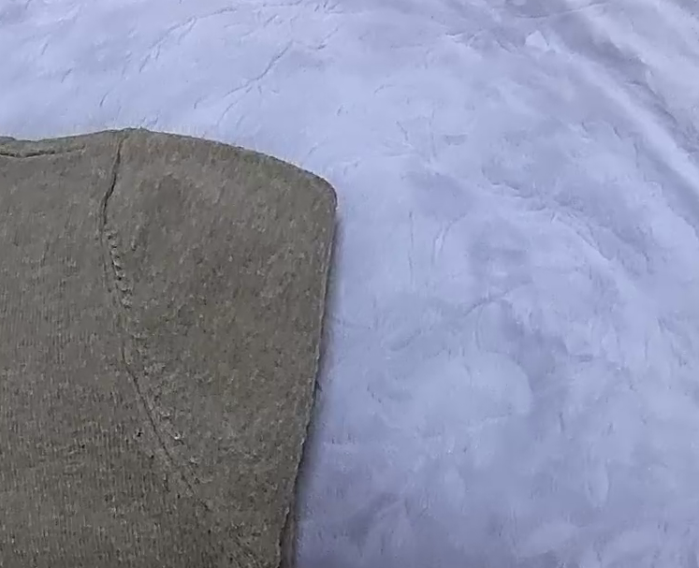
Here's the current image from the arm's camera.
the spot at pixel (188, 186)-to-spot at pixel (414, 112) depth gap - 7.1 centimeters
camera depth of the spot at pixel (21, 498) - 18.2 centimeters
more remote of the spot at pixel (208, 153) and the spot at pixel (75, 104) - The spot at pixel (75, 104)
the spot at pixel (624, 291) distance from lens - 27.4 centimeters
